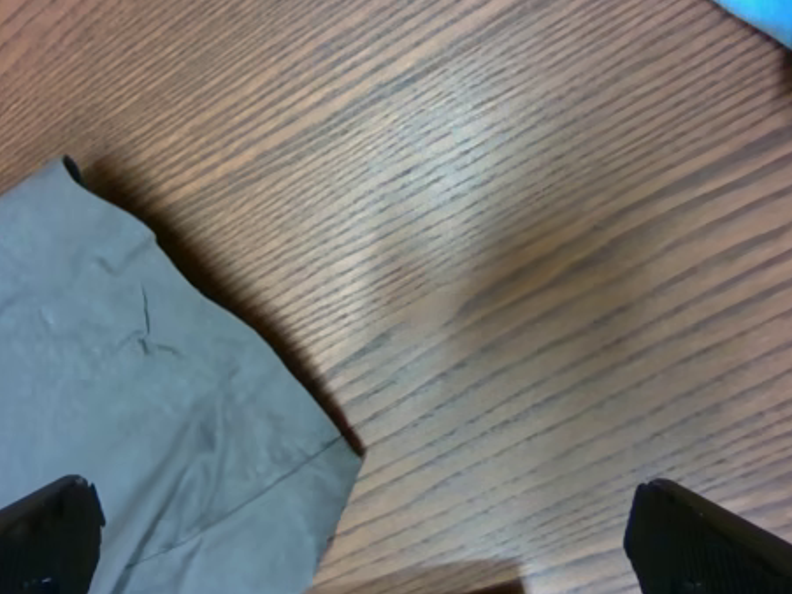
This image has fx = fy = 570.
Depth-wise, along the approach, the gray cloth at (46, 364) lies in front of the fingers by 16 centimeters.
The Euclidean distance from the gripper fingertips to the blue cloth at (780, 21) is 20 centimeters.
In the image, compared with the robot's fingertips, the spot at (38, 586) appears lower.
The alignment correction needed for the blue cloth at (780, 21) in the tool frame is 13 centimeters right and 8 centimeters up.
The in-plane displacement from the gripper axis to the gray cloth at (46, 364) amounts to 15 centimeters left and 7 centimeters down.
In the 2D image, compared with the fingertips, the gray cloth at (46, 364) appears higher.
